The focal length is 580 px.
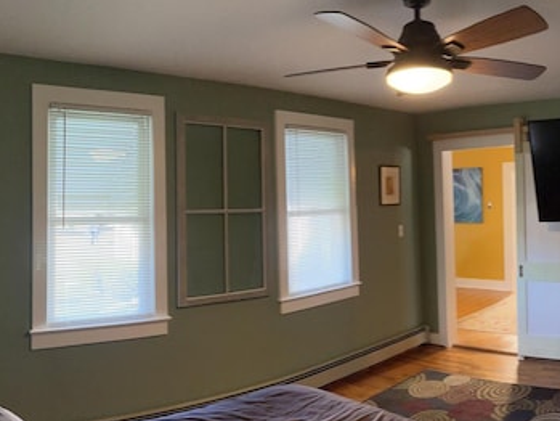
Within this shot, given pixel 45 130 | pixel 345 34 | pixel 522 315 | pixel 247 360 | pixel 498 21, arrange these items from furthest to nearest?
1. pixel 522 315
2. pixel 247 360
3. pixel 45 130
4. pixel 345 34
5. pixel 498 21

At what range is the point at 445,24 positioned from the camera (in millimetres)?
2823

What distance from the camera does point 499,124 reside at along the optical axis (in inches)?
202

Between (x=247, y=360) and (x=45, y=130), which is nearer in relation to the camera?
(x=45, y=130)

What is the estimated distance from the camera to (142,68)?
3.76 m

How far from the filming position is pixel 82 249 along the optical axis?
3.66m

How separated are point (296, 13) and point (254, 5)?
8.3 inches

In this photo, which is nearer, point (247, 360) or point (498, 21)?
point (498, 21)

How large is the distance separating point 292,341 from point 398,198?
6.11 ft

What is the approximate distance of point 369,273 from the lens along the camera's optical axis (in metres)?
5.14

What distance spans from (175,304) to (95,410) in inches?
30.5

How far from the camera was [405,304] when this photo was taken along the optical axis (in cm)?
550

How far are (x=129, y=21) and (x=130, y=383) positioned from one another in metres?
2.14

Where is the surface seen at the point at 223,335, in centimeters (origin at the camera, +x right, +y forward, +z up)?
(-38, 411, -87)

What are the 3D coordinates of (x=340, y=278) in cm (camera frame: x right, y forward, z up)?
(53, 493, -59)

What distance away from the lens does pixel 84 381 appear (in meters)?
3.58

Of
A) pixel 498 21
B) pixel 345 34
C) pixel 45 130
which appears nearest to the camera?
pixel 498 21

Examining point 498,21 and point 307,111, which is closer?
point 498,21

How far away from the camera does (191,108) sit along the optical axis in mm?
4028

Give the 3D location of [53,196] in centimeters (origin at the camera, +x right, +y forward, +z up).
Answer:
(-128, 358, 7)

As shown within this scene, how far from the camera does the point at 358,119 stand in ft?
16.6

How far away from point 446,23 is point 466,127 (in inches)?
108

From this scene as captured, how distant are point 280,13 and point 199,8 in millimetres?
354
